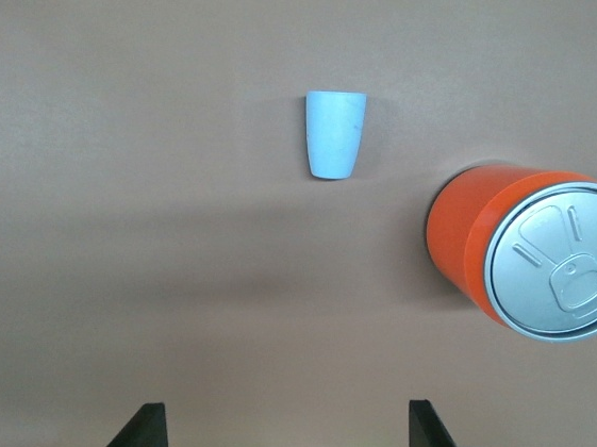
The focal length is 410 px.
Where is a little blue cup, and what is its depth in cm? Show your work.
Position in the image: (335, 114)
Endpoints: (336, 92), (336, 179)
Apparent span = 179 - 92 = 87 px
Actual span ≈ 10.6 cm
Distance from the camera = focal length × actual span / apparent span = 410 × 10.6 / 87 = 50.0 cm
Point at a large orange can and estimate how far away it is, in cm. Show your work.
Position in the image: (545, 247)
Endpoints: (502, 322), (574, 172)
Apparent span = √((574 - 502)² + (322 - 172)²) = 166 px
Actual span ≈ 16.2 cm
Distance from the camera = focal length × actual span / apparent span = 410 × 16.2 / 166 = 40.0 cm
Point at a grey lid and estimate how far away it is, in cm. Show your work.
Position in the image: (569, 255)
Endpoints: (568, 183), (568, 340)
Apparent span = 340 - 183 = 157 px
Actual span ≈ 16.2 cm
Distance from the camera = focal length × actual span / apparent span = 410 × 16.2 / 157 = 42.3 cm
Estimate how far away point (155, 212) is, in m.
0.601
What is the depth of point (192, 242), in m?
0.612
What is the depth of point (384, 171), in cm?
58.3
